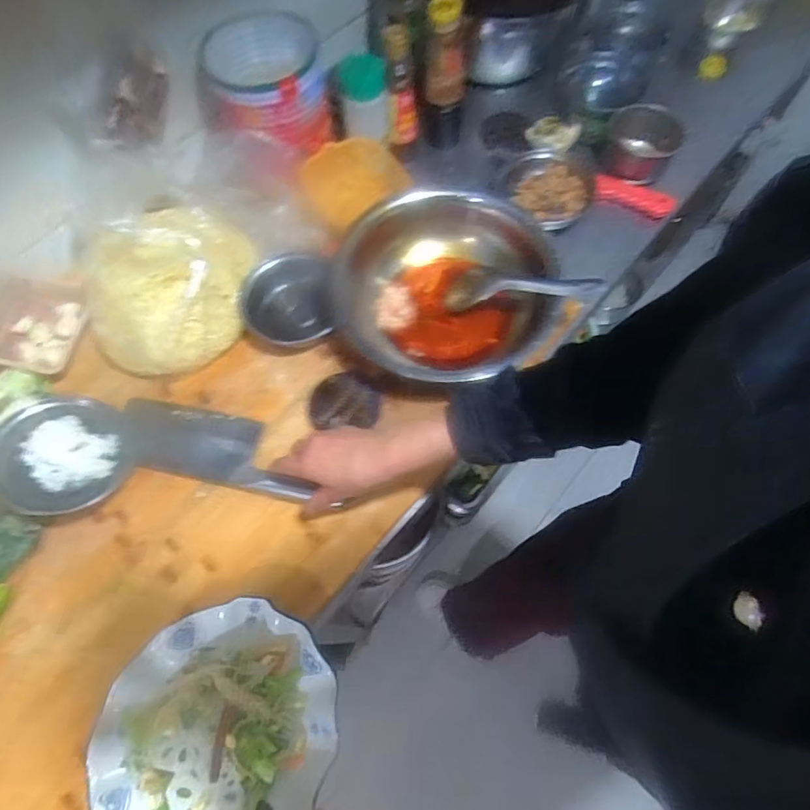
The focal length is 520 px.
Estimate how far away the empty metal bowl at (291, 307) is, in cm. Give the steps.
Edge pixels: (287, 253), (287, 350)
Actual span ≈ 12.6 cm
Span in pixels = 350 - 253 = 97 px
Depth = focal length * actual span / span in pixels = 520 * 12.6 / 97 = 67.5 cm
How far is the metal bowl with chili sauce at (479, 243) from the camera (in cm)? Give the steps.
Edge pixels: (329, 276), (559, 276)
Actual span ≈ 29.1 cm
Span in pixels = 559 - 329 = 230 px
Depth = focal length * actual span / span in pixels = 520 * 29.1 / 230 = 65.8 cm
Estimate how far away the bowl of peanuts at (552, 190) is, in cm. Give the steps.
Edge pixels: (518, 156), (584, 212)
Actual span ≈ 13.0 cm
Span in pixels = sqrt((584 - 518)^2 + (212 - 156)^2) = 87 px
Depth = focal length * actual span / span in pixels = 520 * 13.0 / 87 = 77.7 cm
